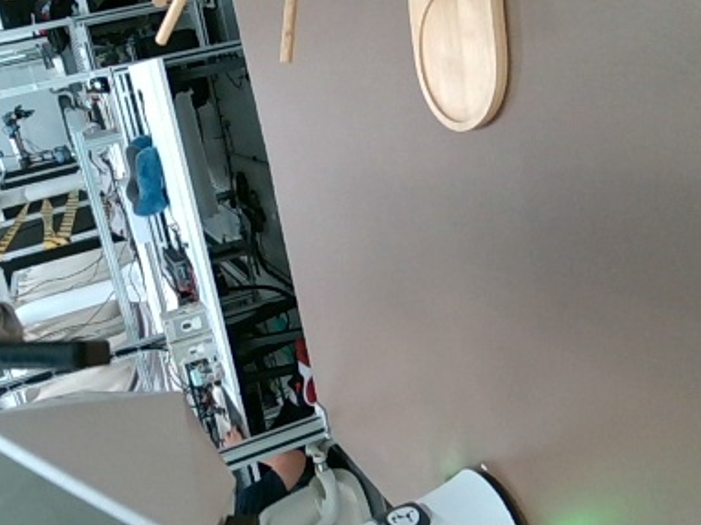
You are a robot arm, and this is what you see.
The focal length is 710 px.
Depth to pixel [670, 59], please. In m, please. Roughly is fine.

about 0.50 m

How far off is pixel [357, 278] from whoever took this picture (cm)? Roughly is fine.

about 115 cm

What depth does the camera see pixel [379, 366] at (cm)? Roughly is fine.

about 116 cm

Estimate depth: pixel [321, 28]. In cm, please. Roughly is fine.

about 101 cm

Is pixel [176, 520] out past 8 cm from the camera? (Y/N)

Y

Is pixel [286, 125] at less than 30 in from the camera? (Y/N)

N

